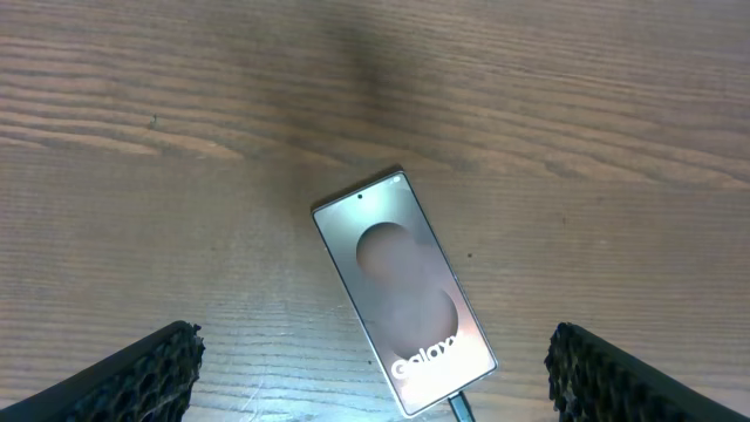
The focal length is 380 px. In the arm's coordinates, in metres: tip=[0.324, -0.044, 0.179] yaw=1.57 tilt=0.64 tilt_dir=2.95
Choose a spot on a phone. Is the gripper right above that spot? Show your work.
Phone: at (415, 312)
Where the gripper would land: (339, 299)
Gap right in the picture ≈ 0.054 m
Gap up in the picture ≈ -0.009 m
Picture right, in the arm's axes = (cos(yaw), sin(yaw)) = (cos(1.57), sin(1.57)) = (0.001, 1.000)
Picture up, in the arm's axes = (-sin(yaw), cos(yaw)) = (-1.000, 0.001)
Move = gap right × picture right + gap up × picture up = 0.054 × (0.001, 1.000) + (-0.009) × (-1.000, 0.001) = (0.009, 0.054) m
Goal = tip + move = (0.324, -0.044) + (0.009, 0.054) = (0.333, 0.010) m
Distance to move = √(0.009² + 0.054²) = 0.055 m
Lined up (within 0.02 m)? 0.055 ≥ 0.02, so no
